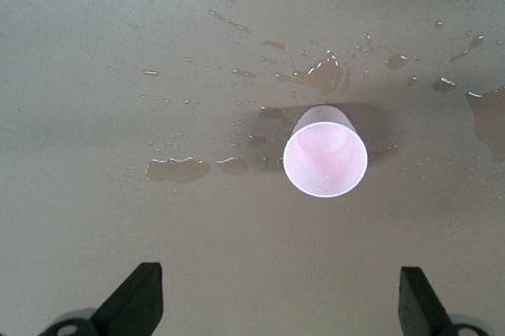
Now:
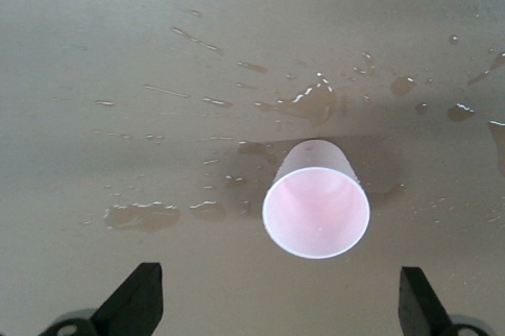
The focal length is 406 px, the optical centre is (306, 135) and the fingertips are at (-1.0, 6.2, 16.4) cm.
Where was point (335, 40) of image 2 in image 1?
[342, 23]
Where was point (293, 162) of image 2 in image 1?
[307, 121]
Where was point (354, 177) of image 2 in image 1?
[356, 133]
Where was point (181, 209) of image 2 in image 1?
[210, 163]
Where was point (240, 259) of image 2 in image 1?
[258, 206]
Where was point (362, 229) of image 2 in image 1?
[362, 173]
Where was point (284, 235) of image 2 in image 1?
[298, 179]
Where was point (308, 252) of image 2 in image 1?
[317, 192]
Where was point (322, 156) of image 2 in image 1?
[331, 116]
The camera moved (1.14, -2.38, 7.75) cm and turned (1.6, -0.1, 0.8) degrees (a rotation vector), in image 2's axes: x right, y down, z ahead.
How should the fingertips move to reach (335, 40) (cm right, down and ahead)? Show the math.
In image 1: (342, 23)
Lens distortion: small
With the camera's turn undone = (342, 23) rotated by (-1.6, 0.1, -0.8) degrees = (341, 35)
Shift in x = 341 - 335 = 6 px, too small to triangulate
Depth by eye ~ 33.2 cm
Right of the camera = (x - centre x) * depth / focal length = (335 - 306) * 33.2 / 406 = 2.4 cm
Down from the camera = (y - centre y) * depth / focal length = (40 - 135) * 33.2 / 406 = -7.8 cm
From the fingertips = (right, down, depth) - fingertips = (2.4, -7.8, 33.2) - (-1.0, 6.2, 16.4) = (3.4, -14.0, 16.8) cm
Would closing now pinch that exact spot? no
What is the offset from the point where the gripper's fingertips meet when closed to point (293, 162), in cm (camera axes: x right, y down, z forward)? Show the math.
In image 1: (307, 121)
Lens distortion: small
With the camera's turn undone = (307, 121) rotated by (-1.6, 0.1, -0.8) degrees = (308, 132)
Shift in y = 132 - 162 = -30 px
Pixels from centre = 132 - 135 = -3 px
Depth = (focal length * move down - pixels from centre * move ahead) / shift = (406 * (-2.38) - (-3) * 7.75) / (-30) = (-966.28 - (-23.25)) / (-30) = -943.03 / (-30) = 31.4 cm
Right of the camera = (x - centre x) * depth / focal length = (293 - 306) * 31.4 / 406 = -1.0 cm
Down from the camera = (y - centre y) * depth / focal length = (162 - 135) * 31.4 / 406 = 2.1 cm
From the fingertips = (right, down, depth) - fingertips = (-1.0, 2.1, 31.4) - (-1.0, 6.2, 16.4) = (0.0, -4.1, 15.0) cm
Would closing now pinch that exact spot? no
